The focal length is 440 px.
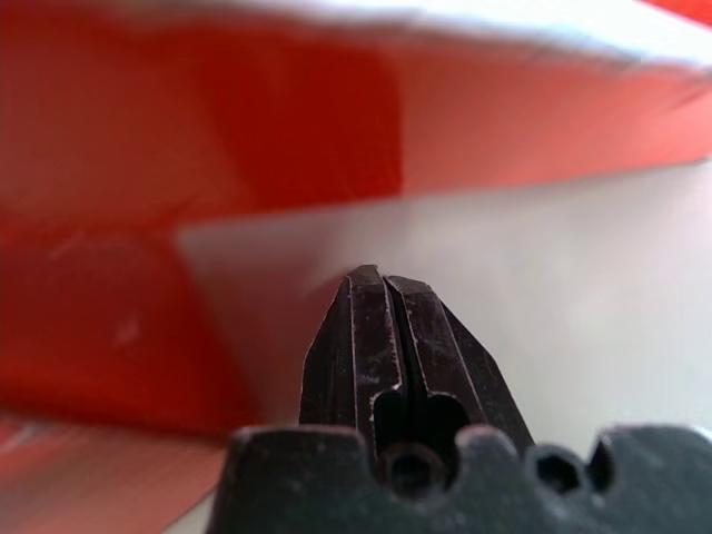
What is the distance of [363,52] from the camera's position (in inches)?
2.86

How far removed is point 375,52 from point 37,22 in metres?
0.05

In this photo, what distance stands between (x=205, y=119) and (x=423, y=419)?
2.52 inches

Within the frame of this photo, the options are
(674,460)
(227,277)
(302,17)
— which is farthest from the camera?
(227,277)

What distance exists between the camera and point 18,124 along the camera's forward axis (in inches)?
3.30

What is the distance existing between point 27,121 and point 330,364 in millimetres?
70

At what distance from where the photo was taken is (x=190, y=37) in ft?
0.20

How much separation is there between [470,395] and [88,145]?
83 millimetres

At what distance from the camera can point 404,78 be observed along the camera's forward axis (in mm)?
83

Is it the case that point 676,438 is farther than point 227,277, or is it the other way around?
point 227,277

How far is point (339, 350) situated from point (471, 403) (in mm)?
21

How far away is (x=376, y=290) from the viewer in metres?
0.08

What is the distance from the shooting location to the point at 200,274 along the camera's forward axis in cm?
10.6

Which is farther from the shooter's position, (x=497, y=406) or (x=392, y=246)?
(x=392, y=246)

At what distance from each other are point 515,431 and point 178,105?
74mm

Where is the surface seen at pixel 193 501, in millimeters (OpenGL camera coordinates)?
(-39, -59, -109)

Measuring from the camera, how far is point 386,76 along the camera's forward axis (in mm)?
81

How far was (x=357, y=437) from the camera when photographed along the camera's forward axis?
0.168ft

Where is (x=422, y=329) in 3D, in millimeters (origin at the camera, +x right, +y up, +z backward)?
(12, -10, -73)

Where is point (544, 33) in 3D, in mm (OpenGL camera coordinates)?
(38, 46, -85)

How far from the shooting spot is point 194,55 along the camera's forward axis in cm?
6.5

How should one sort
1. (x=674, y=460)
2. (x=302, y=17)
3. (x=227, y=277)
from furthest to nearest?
(x=227, y=277) > (x=302, y=17) > (x=674, y=460)
